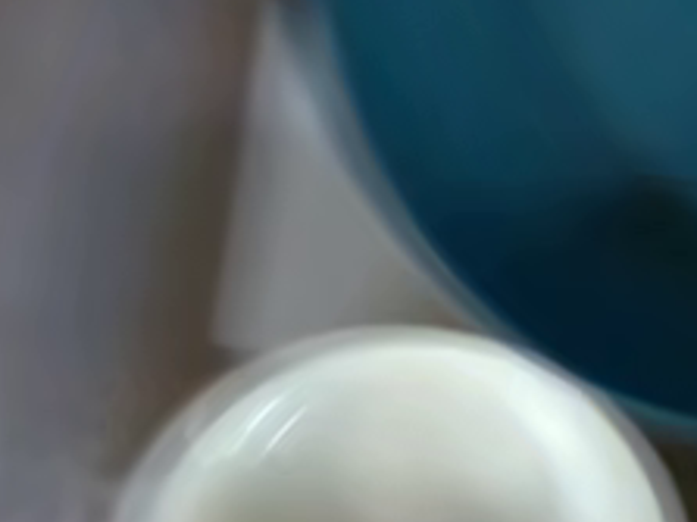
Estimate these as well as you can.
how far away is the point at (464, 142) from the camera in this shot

approximately 21.6 centimetres

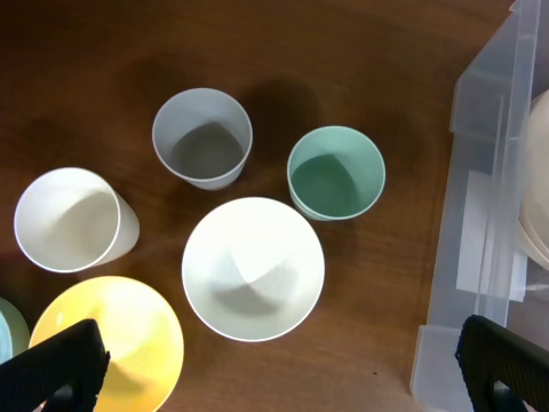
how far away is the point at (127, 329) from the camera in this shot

approximately 34.2 centimetres

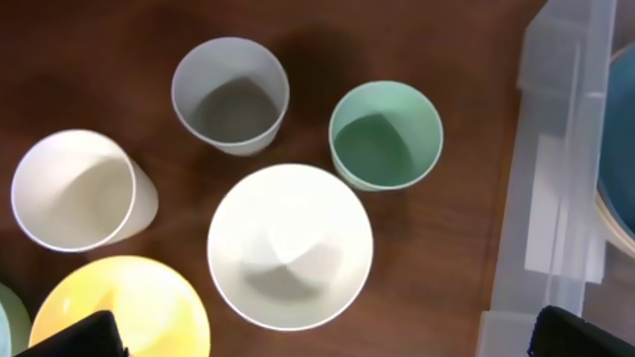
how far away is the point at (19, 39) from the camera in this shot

approximately 38.0 centimetres

